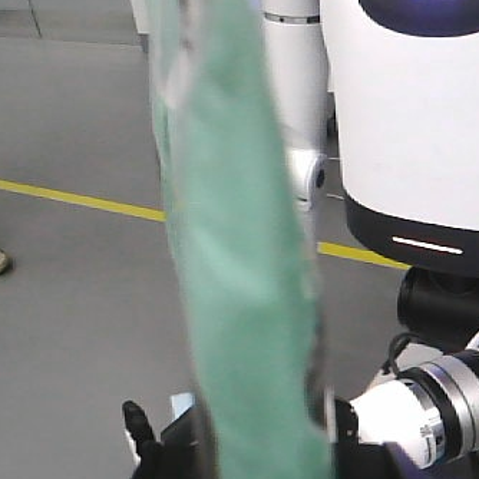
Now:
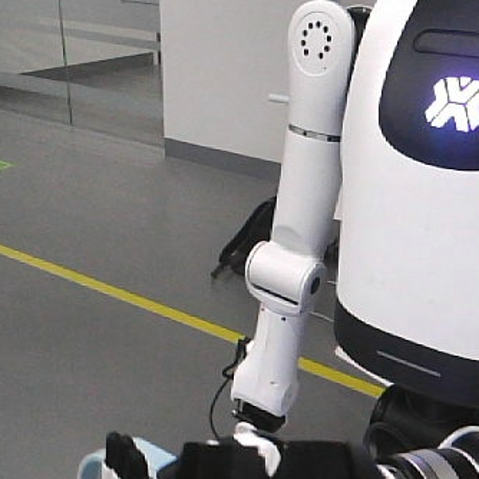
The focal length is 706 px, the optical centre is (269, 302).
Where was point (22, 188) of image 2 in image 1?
[7, 116]
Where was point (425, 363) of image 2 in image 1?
[444, 242]
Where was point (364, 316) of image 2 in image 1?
[374, 204]
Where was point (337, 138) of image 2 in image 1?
[316, 18]
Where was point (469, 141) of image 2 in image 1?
[455, 3]
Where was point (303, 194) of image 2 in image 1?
[291, 86]
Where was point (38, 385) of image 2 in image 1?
[69, 313]
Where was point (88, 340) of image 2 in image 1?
[107, 261]
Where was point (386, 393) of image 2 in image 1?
[408, 274]
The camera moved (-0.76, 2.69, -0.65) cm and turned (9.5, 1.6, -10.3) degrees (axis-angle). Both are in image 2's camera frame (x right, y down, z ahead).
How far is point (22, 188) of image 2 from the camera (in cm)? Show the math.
In image 1: (7, 116)
Lens distortion: small
With the camera's turn undone = (7, 116) rotated by (-9.5, -1.6, 10.3) degrees = (20, 191)
Parallax in y = 191 - 188 = 3 px, too small to triangulate
Depth by eye: about 369.1 cm
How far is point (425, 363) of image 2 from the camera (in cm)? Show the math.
In image 1: (444, 242)
Lens distortion: small
With the camera's turn undone = (444, 242) rotated by (-9.5, -1.6, 10.3) degrees = (421, 389)
Parallax in y = 389 - 363 = 26 px
Pixels from centre = 389 - 302 = 87 px
Depth = (focal length * move down - pixels from centre * move ahead) / parallax = (706 * 2.69 - 87 * (-0.65)) / 26 = (1899.14 - (-56.55)) / 26 = 1955.69 / 26 = 75.2 cm
